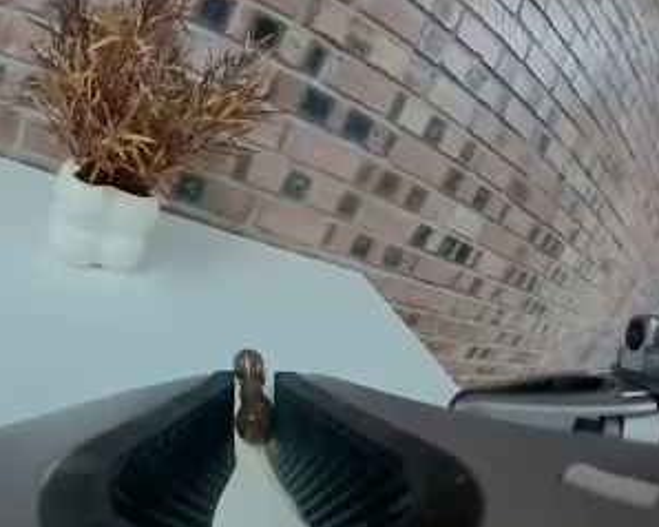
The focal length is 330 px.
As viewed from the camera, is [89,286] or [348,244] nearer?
[89,286]

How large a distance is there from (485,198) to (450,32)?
1.112 feet

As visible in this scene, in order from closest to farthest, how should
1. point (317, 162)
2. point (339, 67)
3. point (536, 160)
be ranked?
1. point (339, 67)
2. point (317, 162)
3. point (536, 160)

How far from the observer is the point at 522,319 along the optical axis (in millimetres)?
1029

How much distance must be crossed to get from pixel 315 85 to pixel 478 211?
44.7cm

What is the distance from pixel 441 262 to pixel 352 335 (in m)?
0.379

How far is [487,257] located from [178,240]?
69.2 centimetres

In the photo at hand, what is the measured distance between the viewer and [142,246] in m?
0.277

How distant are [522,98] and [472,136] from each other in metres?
0.156

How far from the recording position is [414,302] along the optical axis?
759 mm

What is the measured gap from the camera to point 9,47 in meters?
0.239

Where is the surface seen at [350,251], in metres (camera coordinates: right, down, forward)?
(0.038, -0.022, 0.614)

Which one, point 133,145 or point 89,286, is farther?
point 89,286

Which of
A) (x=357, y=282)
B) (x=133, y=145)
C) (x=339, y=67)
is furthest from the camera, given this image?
(x=357, y=282)

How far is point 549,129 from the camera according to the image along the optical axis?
2.249ft

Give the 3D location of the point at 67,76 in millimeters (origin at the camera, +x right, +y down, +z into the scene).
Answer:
(-179, -130, 164)

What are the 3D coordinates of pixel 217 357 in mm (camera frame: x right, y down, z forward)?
(-90, 81, 266)

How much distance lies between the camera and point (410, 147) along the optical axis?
556 mm

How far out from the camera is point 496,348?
1.045 metres

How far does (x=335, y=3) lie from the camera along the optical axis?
390 millimetres

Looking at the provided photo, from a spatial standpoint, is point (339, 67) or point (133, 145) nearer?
point (133, 145)

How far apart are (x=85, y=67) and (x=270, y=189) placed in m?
0.338

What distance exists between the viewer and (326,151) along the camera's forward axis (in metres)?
0.497
